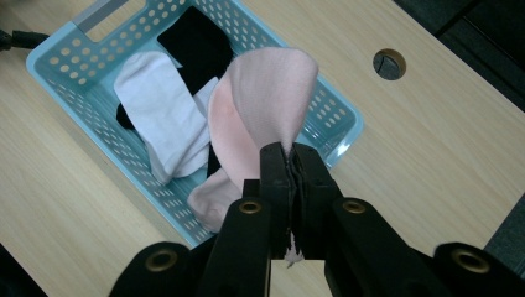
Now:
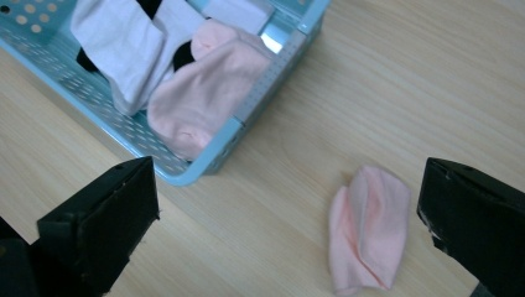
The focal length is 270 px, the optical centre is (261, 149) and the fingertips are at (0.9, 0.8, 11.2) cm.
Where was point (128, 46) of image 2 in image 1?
[171, 120]
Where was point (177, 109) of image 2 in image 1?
[214, 193]
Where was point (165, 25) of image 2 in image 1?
[206, 108]
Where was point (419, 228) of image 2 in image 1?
out of view
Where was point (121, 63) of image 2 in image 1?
[162, 134]
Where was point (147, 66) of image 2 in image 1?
[188, 144]
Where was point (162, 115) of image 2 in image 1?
[201, 197]
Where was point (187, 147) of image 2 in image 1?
[213, 222]
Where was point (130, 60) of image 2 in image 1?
[172, 133]
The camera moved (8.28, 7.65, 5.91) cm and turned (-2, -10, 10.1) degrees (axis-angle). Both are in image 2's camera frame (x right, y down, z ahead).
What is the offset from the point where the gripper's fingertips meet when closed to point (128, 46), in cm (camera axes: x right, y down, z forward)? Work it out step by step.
Same point in image 1: (171, 120)
Lens distortion: small
With the camera's turn undone = (171, 120) rotated by (2, 10, -10.1) degrees = (216, 123)
Parallax in x = 216 − 128 = 88 px
Pixels from centre = 216 − 261 = -45 px
Depth = (focal length × move right − pixels from centre × move ahead) / parallax = (270 × 8.28 − (-45) × 5.91) / 88 = (2235.6 − (-265.95)) / 88 = 2501.55 / 88 = 28.4 cm
Right of the camera ≈ -14.2 cm
Down from the camera ≈ -11.0 cm
Offset = (right, down, depth) − fingertips = (-14.2, -11.0, 28.4) − (0.9, 0.8, 11.2) = (-15.1, -11.8, 17.2) cm
Would the fingertips close on that exact spot? no
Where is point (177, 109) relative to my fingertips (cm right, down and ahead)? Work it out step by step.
Same point in image 1: (214, 193)
Lens distortion: small
With the camera's turn undone = (214, 193) rotated by (2, 10, -10.1) degrees = (269, 186)
Parallax in x = 269 − 177 = 92 px
Pixels from centre = 269 − 261 = 8 px
Depth = (focal length × move right − pixels from centre × move ahead) / parallax = (270 × 8.28 − 8 × 5.91) / 92 = (2235.6 − 47.28) / 92 = 2188.32 / 92 = 23.8 cm
Right of the camera = (x − centre x) × depth / focal length = (177 − 261) × 23.8 / 270 = -7.4 cm
Down from the camera = (y − centre y) × depth / focal length = (109 − 149) × 23.8 / 270 = -3.5 cm
Offset = (right, down, depth) − fingertips = (-7.4, -3.5, 23.8) − (0.9, 0.8, 11.2) = (-8.3, -4.3, 12.6) cm
Would the fingertips close on that exact spot? no
